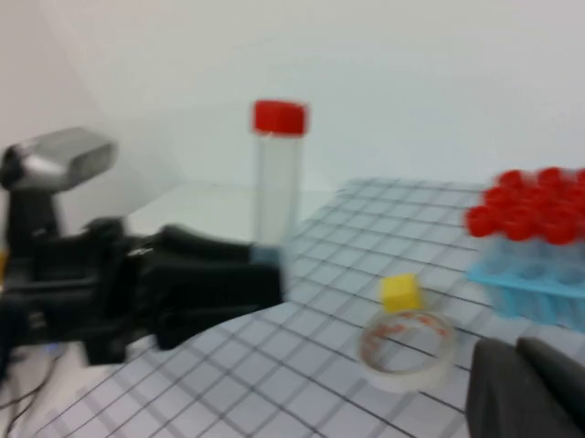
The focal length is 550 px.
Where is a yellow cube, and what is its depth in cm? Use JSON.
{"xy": [398, 291], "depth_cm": 50.3}
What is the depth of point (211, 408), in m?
0.508
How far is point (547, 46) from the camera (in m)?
0.567
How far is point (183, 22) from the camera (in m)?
0.922
